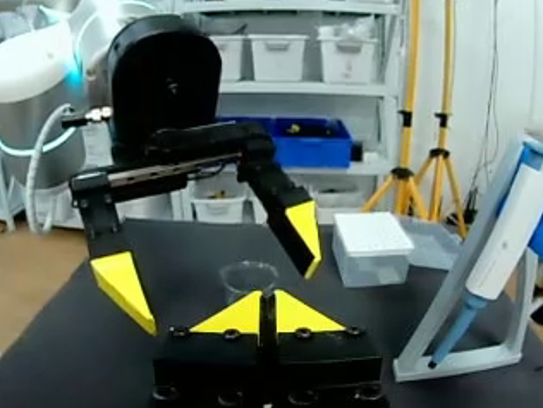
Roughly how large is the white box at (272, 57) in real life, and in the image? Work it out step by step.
Actual size ≈ 24.8 cm
Opposite edges: (253, 57), (303, 57)
Size in pixels = 303 - 253 = 50 px
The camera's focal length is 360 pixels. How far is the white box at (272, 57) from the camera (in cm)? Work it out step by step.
Distance from the camera = focal length * actual size / size in pixels = 360 * 24.8 / 50 = 178.6 cm
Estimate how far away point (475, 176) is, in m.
2.368
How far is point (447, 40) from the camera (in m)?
1.733
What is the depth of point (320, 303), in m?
0.479
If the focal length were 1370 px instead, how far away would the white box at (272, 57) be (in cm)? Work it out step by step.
Distance from the camera = focal length * actual size / size in pixels = 1370 * 24.8 / 50 = 679.5 cm
